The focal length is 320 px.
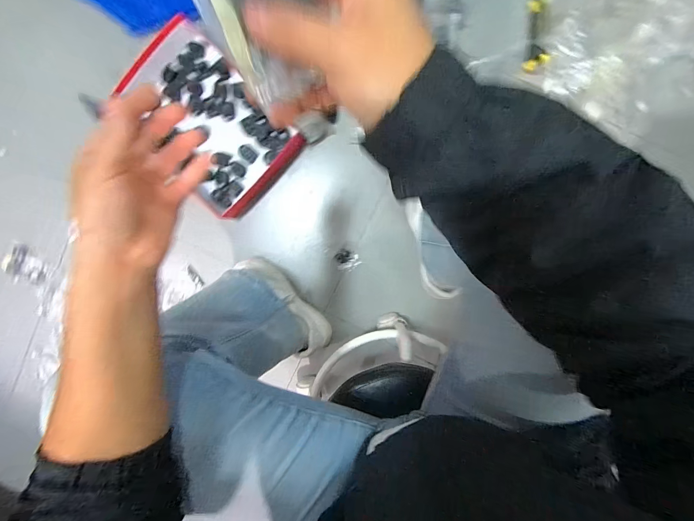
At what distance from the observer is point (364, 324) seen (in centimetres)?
70.9

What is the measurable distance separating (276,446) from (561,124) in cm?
35.9

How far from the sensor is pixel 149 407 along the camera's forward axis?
240mm

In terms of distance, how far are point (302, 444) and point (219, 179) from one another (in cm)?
54.8

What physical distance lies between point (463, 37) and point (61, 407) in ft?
2.560

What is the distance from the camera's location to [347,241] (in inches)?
26.84

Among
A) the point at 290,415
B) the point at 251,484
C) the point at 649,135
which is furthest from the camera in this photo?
the point at 649,135

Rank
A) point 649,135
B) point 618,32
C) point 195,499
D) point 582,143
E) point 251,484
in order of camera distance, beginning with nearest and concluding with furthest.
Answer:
point 582,143
point 195,499
point 251,484
point 618,32
point 649,135

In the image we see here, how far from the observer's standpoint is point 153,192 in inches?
9.43

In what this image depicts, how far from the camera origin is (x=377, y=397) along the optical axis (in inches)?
18.12

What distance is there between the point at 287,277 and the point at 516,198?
1.830 ft

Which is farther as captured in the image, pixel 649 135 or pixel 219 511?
pixel 649 135

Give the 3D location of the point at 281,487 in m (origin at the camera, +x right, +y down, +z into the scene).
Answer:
(-0.065, 0.227, 0.318)

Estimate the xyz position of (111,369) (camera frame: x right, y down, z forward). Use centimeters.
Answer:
(-16.1, 7.4, 21.7)

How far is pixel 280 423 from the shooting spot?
344 millimetres

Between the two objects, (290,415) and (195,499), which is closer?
(195,499)

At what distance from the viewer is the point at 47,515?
0.199 metres

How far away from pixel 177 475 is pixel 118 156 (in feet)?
0.829

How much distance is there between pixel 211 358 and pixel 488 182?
0.317m

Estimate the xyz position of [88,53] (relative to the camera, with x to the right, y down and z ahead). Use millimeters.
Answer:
(-1125, -900, 1382)

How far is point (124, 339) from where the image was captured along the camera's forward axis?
219 millimetres

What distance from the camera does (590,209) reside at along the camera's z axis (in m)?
0.166

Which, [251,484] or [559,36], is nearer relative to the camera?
[251,484]
